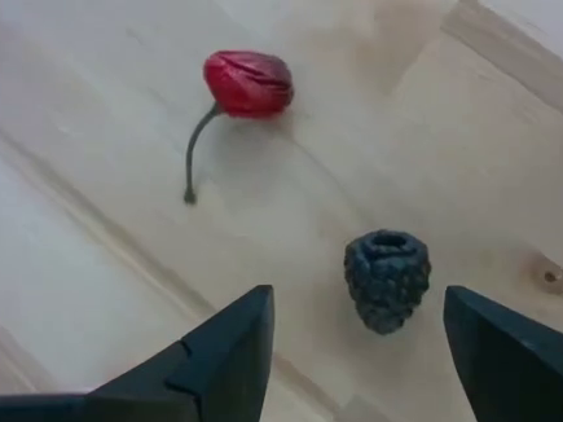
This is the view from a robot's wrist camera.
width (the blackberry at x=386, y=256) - 0.02 meters
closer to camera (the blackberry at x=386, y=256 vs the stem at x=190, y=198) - The blackberry
